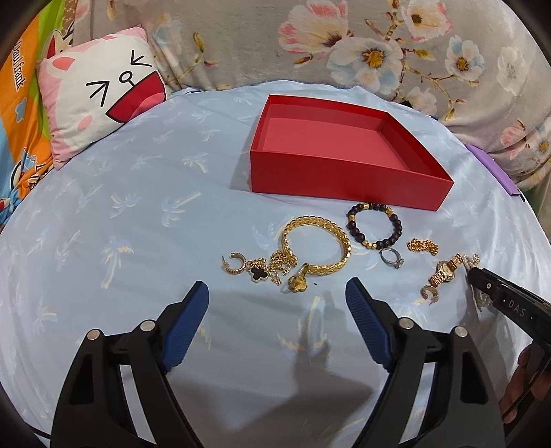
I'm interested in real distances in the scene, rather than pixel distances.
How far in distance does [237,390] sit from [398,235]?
0.20 m

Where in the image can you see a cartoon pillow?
(100, 103)

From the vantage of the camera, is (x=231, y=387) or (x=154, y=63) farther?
(x=154, y=63)

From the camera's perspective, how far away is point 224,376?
0.10m

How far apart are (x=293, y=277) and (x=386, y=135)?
1.183ft

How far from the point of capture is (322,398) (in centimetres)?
9.7

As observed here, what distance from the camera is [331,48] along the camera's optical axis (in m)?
0.40

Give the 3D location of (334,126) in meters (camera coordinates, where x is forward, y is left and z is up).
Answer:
(0.364, -0.112, 0.185)

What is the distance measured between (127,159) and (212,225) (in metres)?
0.22

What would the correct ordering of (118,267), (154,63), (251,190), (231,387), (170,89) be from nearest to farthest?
(231,387) → (118,267) → (251,190) → (154,63) → (170,89)

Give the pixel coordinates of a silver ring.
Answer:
(391, 258)

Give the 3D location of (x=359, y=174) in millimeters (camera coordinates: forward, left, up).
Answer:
(193, -82, 49)

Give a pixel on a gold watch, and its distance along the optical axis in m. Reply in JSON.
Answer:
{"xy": [446, 272], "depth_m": 0.156}

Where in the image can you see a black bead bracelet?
(373, 226)

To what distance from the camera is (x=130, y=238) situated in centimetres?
17.0

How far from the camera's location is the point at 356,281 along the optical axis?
0.10 metres

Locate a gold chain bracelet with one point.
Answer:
(315,246)

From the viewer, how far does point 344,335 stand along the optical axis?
0.415 feet

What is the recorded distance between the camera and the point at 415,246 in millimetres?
180

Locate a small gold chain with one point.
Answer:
(422, 245)

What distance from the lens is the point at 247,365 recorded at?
111mm

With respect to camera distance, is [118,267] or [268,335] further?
[118,267]

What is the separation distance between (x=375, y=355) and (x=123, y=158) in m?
0.39
